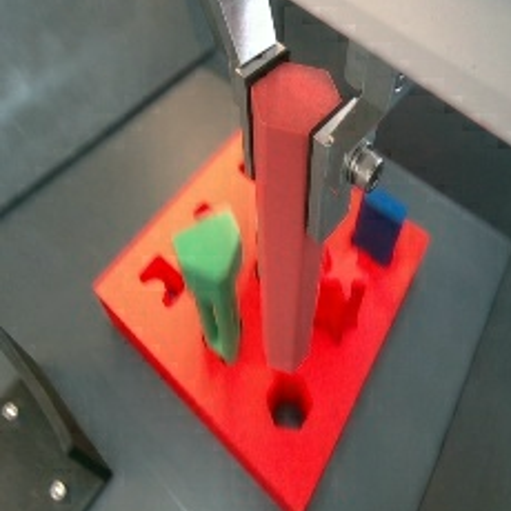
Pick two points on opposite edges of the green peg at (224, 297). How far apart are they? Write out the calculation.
Real size ≈ 9.3 cm
Opposite edges: (201, 220), (239, 345)
Size in pixels = √((239 − 201)² + (345 − 220)²) = 131 px
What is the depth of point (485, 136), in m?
0.384
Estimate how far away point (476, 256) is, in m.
0.397
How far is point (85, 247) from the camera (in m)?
0.393
